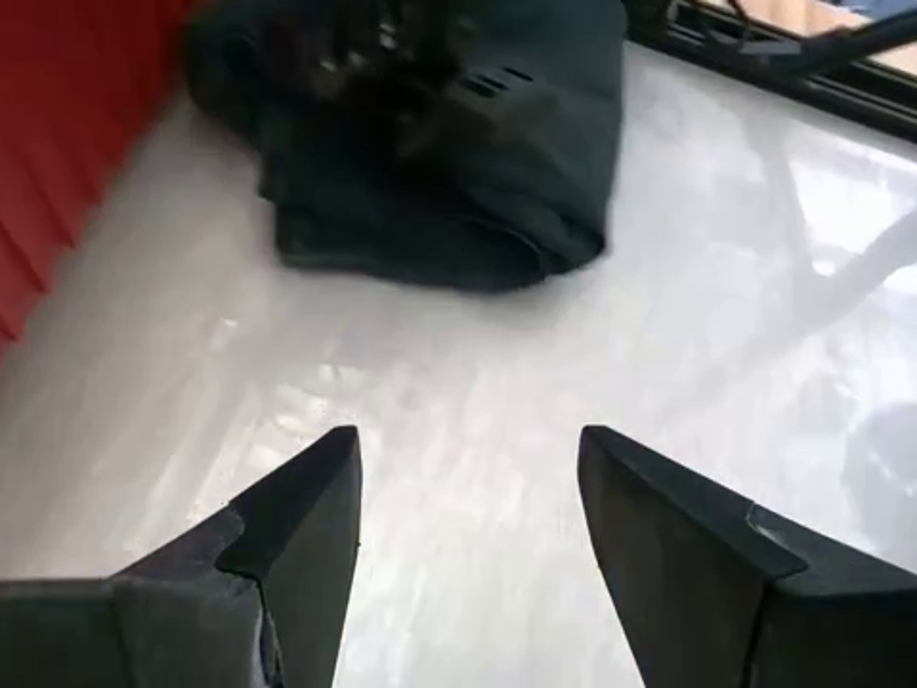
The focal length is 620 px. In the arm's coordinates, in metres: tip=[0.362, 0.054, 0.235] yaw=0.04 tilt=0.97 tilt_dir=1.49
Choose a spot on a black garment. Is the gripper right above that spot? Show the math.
Black garment: at (480, 218)
Where the gripper would land: (350, 667)
Gap right in the picture ~ 0.065 m
Gap up in the picture ~ 0.254 m
Picture right, in the arm's axes = (cos(yaw), sin(yaw)) = (cos(0.04), sin(0.04)) = (0.999, 0.040)
Picture up, in the arm's axes = (-sin(yaw), cos(yaw)) = (-0.040, 0.999)
Move = gap right * picture right + gap up * picture up = 0.065 * (0.999, 0.040) + 0.254 * (-0.040, 0.999) = (0.055, 0.256) m
Goal = tip + move = (0.362, 0.054) + (0.055, 0.256) = (0.417, 0.310) m
Length of the move = sqrt(0.055**2 + 0.256**2) = 0.262 m
Lined up (within 0.02 m)? 0.262 >= 0.02, so no
